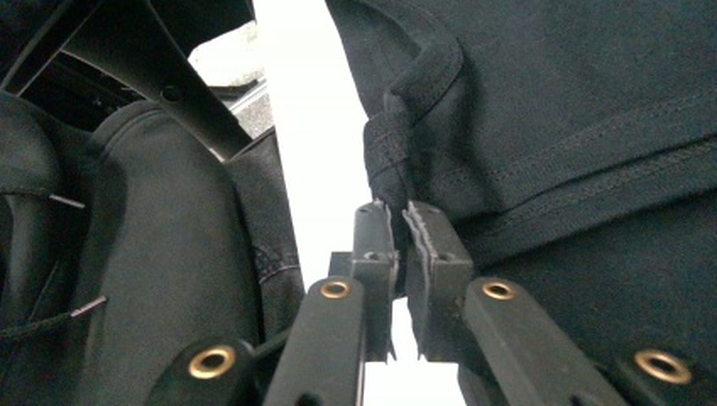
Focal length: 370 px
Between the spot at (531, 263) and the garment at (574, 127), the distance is 54 millimetres.
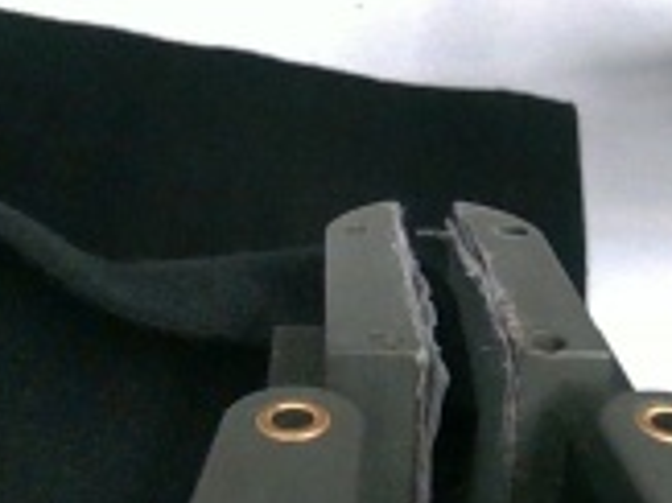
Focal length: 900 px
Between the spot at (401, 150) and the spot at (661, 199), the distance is 63 millimetres.
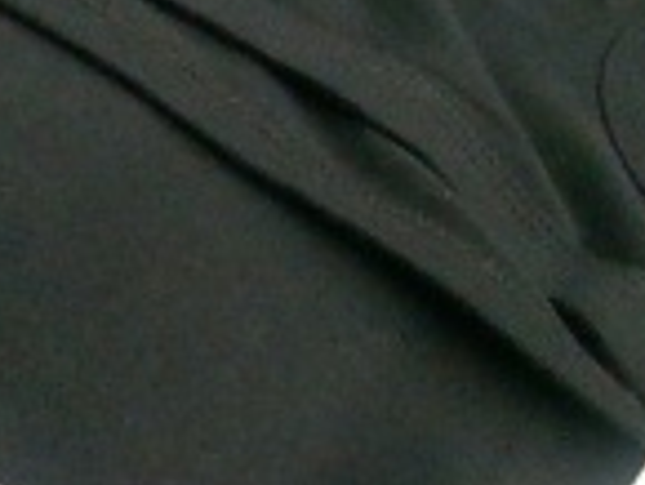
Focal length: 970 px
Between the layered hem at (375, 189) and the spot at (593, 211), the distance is 43 millimetres.
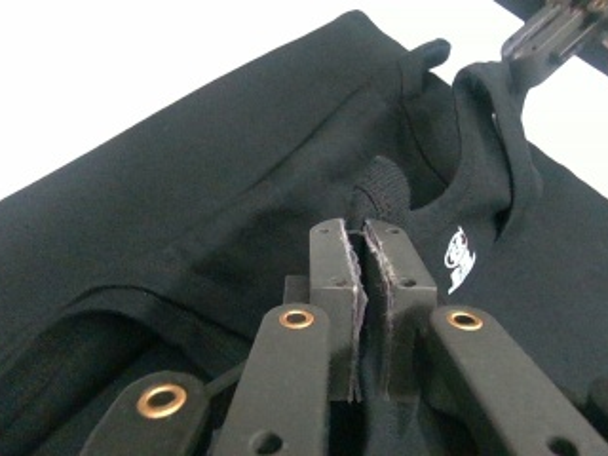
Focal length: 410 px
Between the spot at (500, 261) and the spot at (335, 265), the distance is 192 millimetres.
